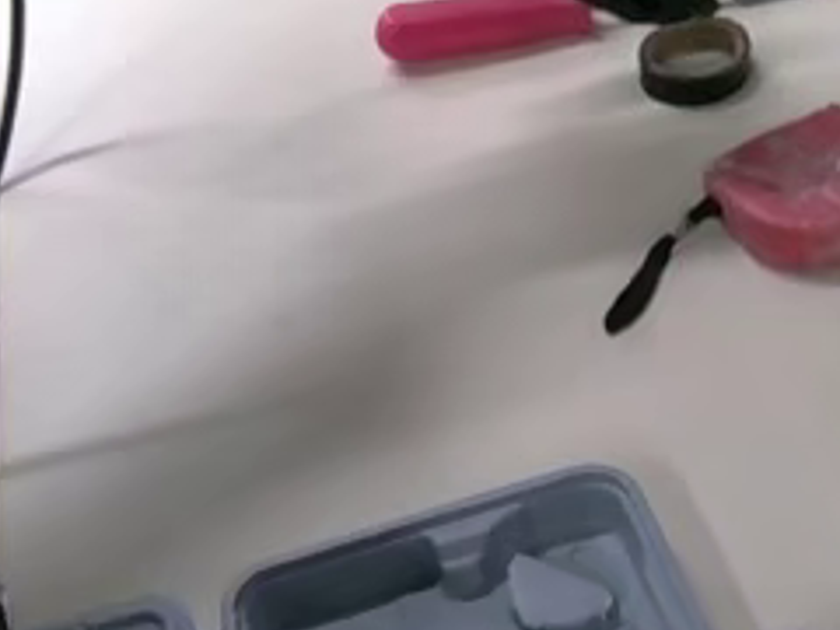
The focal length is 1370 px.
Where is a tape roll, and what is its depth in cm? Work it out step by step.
Location: (694, 61)
Endpoints: (638, 63), (750, 63)
Span in the image = 750 - 638 = 112 px
Physical span ≈ 4.1 cm
Depth = focal length × physical span / span in the image = 1370 × 4.1 / 112 = 50.2 cm
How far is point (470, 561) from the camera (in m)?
0.380
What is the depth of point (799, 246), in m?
0.436
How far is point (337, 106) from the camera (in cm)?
55.8
